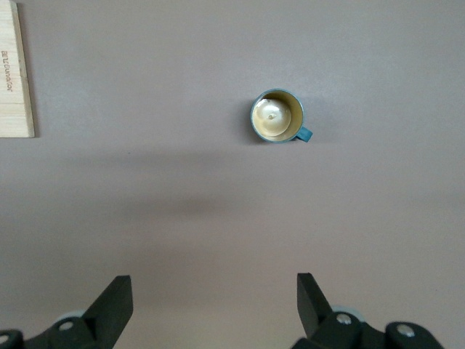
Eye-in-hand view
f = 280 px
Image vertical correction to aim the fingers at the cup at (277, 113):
up
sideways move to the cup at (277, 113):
4 in to the right
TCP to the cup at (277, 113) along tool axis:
15 in
